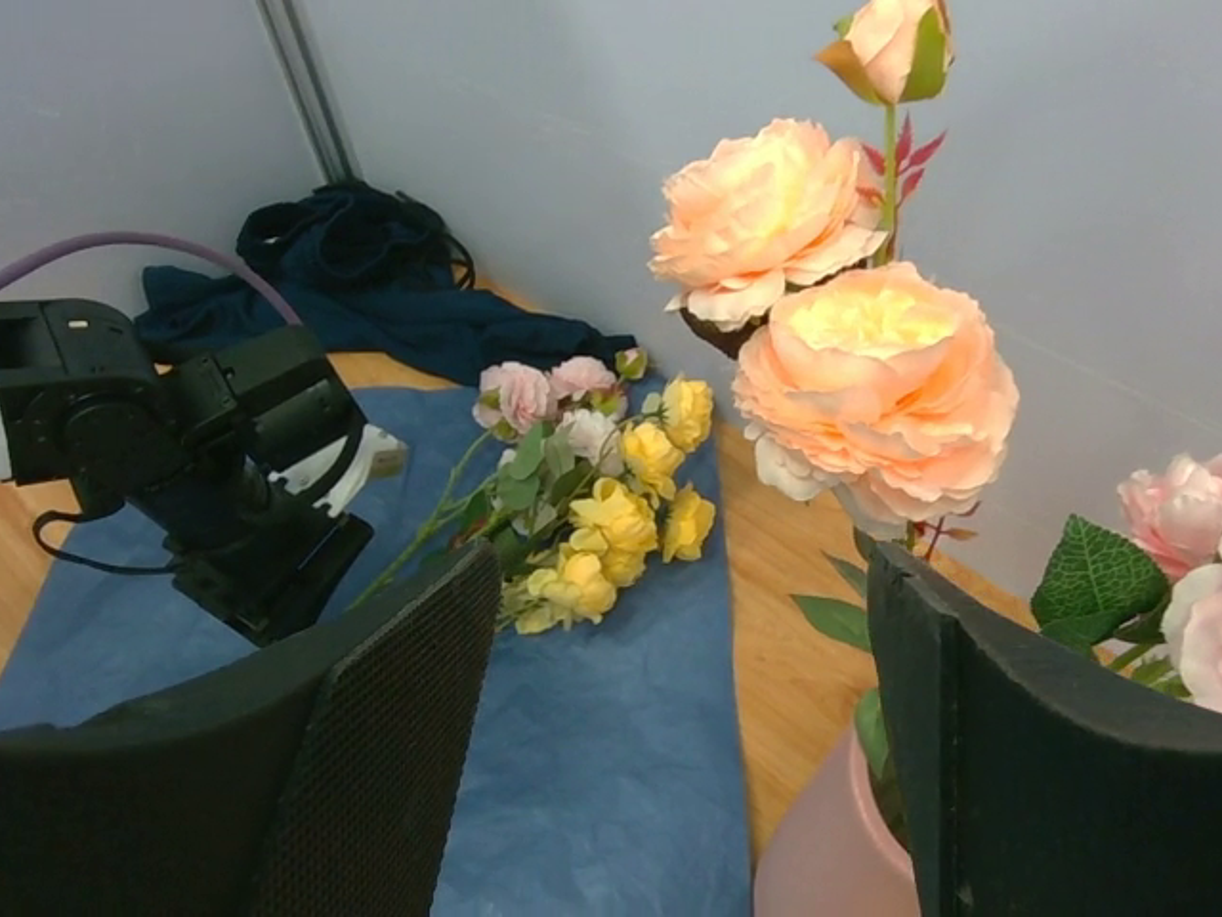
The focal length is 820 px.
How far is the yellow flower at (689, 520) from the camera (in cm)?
64.3
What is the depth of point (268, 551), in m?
0.470
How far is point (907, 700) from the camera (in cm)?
11.8
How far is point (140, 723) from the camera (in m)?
0.070
